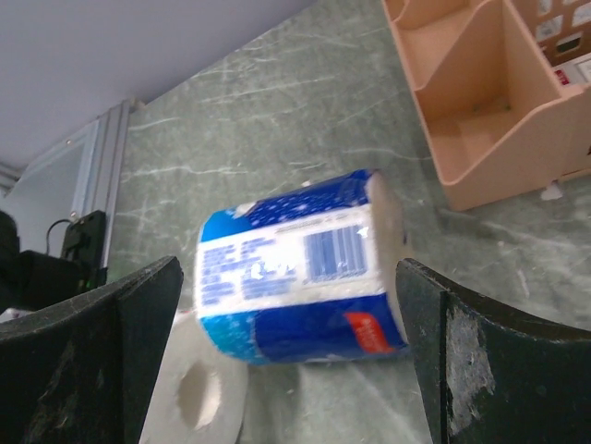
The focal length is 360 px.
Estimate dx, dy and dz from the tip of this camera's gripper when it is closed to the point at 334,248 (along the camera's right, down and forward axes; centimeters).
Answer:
(1.8, -0.3, 2.2)

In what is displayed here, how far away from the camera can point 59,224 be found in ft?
1.679

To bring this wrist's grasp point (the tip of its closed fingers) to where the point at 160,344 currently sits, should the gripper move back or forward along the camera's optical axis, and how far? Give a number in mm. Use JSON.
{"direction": "back", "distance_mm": 25}

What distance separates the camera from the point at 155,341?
120 mm

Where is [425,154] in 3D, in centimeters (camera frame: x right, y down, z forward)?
(9.7, -5.2, 28.6)

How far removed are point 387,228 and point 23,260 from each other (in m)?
0.377

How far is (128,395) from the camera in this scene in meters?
0.101

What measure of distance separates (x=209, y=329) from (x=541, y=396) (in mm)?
169

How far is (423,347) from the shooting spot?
0.119 metres

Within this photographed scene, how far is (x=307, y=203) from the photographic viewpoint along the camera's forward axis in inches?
7.54

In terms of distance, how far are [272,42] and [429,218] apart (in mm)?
307

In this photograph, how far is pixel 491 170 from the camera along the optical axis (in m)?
0.213

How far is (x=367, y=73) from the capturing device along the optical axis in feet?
1.139

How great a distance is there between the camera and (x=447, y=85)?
258 millimetres

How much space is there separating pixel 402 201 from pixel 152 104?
40.8cm

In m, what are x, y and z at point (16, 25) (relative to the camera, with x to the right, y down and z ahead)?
(-0.350, -0.237, 0.440)

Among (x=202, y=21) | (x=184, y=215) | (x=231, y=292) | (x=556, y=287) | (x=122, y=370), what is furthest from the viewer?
(x=202, y=21)

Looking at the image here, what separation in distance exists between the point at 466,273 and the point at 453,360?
15.7cm

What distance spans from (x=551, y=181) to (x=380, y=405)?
18.1 cm

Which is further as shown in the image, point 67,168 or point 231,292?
point 67,168

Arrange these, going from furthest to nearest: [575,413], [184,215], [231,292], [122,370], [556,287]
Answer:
[184,215]
[556,287]
[231,292]
[122,370]
[575,413]

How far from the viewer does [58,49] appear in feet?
1.547

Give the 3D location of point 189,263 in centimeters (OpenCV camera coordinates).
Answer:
(-11.3, 4.4, 36.3)

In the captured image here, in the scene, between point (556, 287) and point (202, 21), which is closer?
point (556, 287)

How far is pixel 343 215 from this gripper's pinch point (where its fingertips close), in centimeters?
3.9

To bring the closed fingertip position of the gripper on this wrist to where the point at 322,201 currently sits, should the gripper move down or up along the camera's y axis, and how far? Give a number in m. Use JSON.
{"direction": "up", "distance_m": 0.026}

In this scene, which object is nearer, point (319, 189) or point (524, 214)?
point (319, 189)
